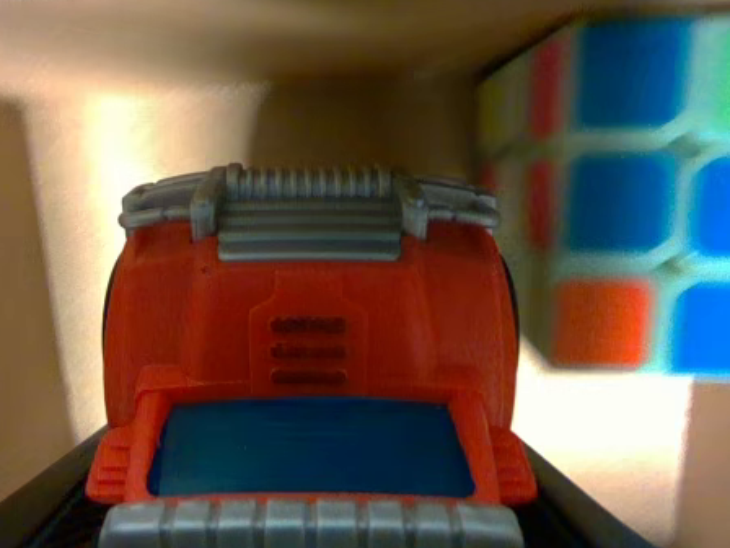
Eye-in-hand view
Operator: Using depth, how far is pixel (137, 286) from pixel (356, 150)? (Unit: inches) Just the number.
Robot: 3.2
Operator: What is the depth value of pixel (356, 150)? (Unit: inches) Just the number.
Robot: 5.4
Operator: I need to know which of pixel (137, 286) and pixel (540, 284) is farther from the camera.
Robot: pixel (540, 284)
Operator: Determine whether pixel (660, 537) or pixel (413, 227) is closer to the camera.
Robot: pixel (413, 227)
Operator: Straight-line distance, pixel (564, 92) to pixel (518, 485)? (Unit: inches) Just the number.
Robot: 2.2
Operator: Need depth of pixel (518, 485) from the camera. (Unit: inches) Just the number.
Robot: 2.8
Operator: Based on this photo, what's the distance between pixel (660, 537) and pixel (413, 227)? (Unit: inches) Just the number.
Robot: 5.8
